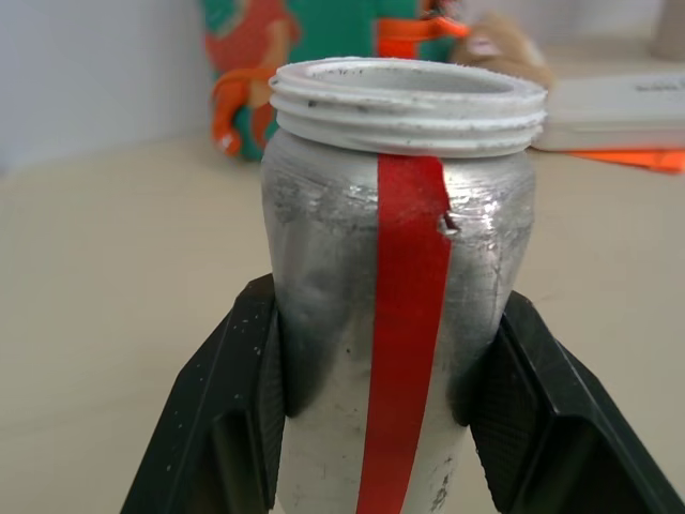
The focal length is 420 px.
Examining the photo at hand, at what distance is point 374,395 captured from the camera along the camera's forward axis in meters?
0.068

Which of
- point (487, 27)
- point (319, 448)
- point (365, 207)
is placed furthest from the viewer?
point (487, 27)

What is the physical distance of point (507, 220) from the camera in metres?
0.061

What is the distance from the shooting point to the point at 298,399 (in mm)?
77

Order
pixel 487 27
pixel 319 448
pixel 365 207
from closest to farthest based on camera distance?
1. pixel 365 207
2. pixel 319 448
3. pixel 487 27

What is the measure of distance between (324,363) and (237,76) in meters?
0.342

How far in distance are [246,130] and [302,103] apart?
33.5 cm

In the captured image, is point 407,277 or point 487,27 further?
point 487,27

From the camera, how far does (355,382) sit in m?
0.067

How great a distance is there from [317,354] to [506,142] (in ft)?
0.141

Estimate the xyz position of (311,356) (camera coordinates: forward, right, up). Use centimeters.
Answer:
(6.9, -0.5, -1.6)

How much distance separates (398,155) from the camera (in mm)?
58

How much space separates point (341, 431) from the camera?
74 mm

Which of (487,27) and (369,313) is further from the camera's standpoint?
(487,27)

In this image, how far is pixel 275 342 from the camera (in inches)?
2.85

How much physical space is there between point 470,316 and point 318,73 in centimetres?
5.1

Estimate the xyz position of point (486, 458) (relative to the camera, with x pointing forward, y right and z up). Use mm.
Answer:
(74, 26, -35)

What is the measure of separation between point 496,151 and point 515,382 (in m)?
0.035

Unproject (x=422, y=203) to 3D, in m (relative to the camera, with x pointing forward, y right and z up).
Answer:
(0.057, 0.011, 0.007)

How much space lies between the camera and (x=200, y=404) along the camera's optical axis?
58mm

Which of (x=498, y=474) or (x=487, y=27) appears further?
(x=487, y=27)

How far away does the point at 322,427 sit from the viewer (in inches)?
2.98

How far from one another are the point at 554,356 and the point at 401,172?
0.121 ft
